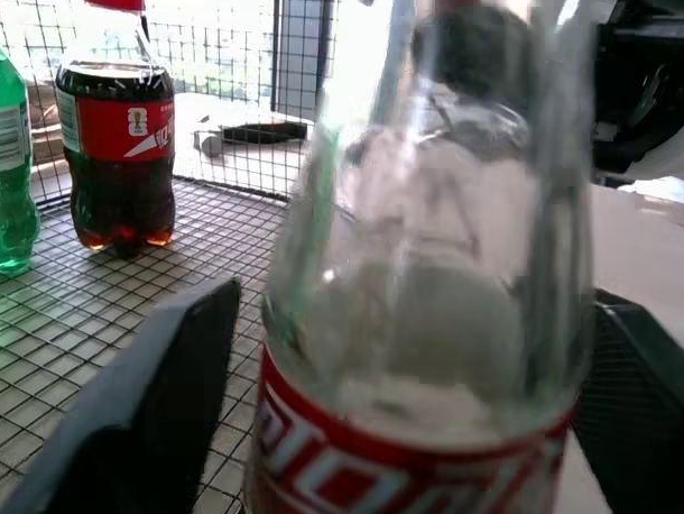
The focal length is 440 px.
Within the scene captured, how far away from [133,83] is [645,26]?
0.792ft

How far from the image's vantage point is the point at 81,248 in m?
0.300

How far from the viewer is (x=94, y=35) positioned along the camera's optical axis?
0.801 ft

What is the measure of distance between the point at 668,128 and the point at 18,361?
0.278m

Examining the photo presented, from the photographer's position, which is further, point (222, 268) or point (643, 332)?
point (222, 268)

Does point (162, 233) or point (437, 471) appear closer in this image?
point (437, 471)

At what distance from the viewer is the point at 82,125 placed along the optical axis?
0.245 metres

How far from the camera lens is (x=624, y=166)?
0.160m

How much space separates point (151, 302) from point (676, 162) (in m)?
0.257

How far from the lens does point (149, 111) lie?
0.835ft

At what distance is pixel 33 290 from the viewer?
252mm

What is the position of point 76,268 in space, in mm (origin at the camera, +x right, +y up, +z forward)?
(-166, -7, 276)

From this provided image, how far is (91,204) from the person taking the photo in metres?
0.269

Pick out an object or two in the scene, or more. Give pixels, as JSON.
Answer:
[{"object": "bottle", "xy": [426, 271]}]

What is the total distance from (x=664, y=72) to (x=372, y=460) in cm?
14.9

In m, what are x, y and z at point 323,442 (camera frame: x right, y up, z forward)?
(-0.003, -0.026, 0.062)

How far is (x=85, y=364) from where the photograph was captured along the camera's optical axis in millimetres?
203

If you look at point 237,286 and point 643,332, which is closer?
point 643,332
